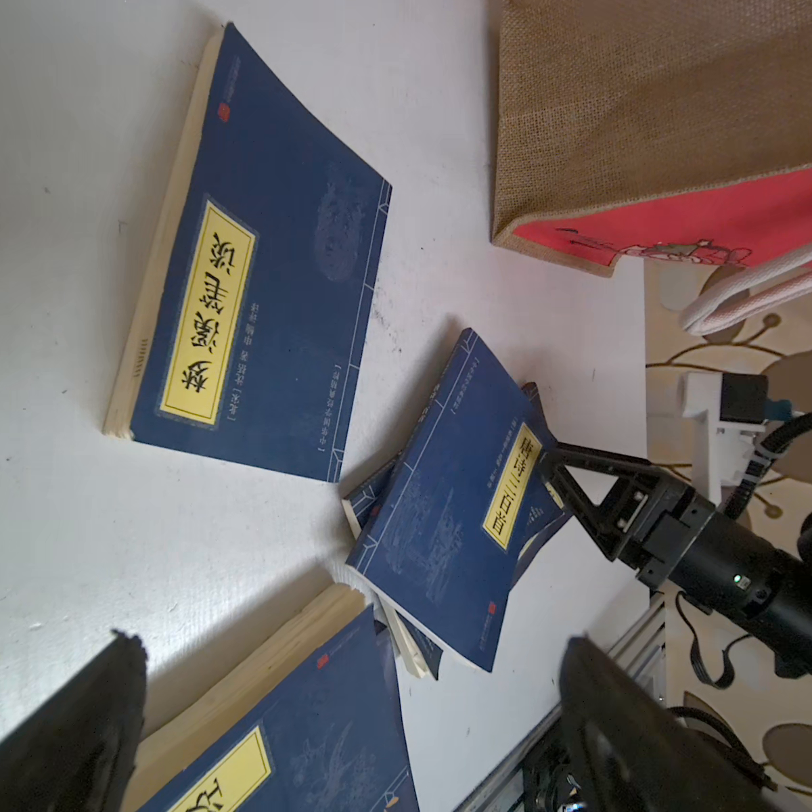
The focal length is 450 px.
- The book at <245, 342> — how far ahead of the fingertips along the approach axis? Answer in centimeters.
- 15.2 cm
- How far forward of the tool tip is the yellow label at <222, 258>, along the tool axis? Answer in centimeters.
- 15.8 cm
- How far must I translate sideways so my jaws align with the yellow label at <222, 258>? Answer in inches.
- 2.5 in left
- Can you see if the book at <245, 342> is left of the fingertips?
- yes
